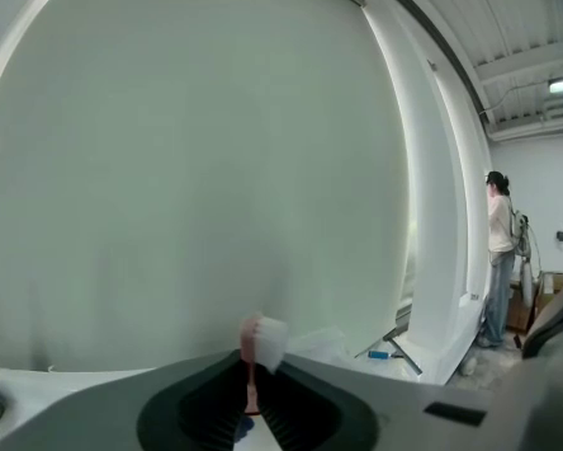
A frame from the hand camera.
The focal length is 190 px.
Operator: Length of the straight line joining the spot at 175,132 and the spot at 320,158?
A: 19.6 cm
B: 39.0 cm
Robot: B
Operator: Tell me how far into the scene the spot at 362,117 sits, measured from the camera.
A: 70.9 cm
B: 122.3 cm
Robot: A
Operator: Along the optical axis, what's the offset from the spot at 138,217 to the spot at 374,142?
A: 16.1 cm
B: 26.5 cm
C: 71.7 cm
D: 43.6 cm
Robot: D
